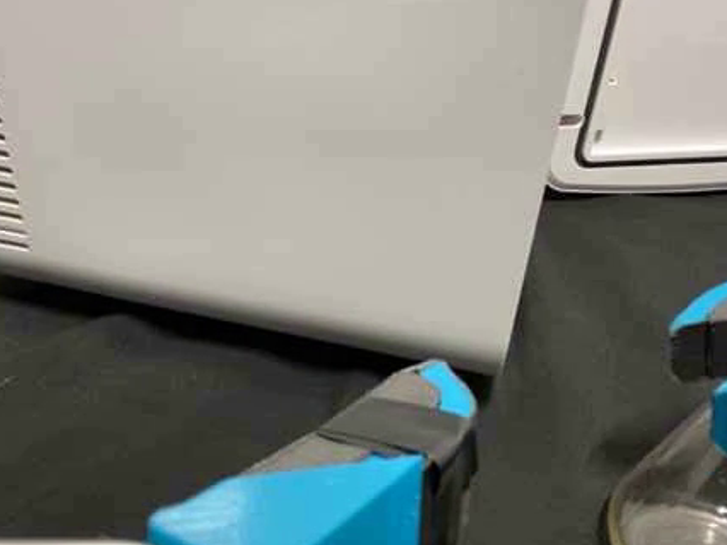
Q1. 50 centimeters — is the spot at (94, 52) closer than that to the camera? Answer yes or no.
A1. Yes.

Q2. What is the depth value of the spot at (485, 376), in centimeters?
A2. 38.6 centimeters.

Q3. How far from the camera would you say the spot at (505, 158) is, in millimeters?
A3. 294 millimeters.

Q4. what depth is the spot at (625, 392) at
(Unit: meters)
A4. 0.386 meters.

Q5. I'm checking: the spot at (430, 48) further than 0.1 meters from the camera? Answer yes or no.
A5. Yes.

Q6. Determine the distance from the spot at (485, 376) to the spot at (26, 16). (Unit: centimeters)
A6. 26.6 centimeters.

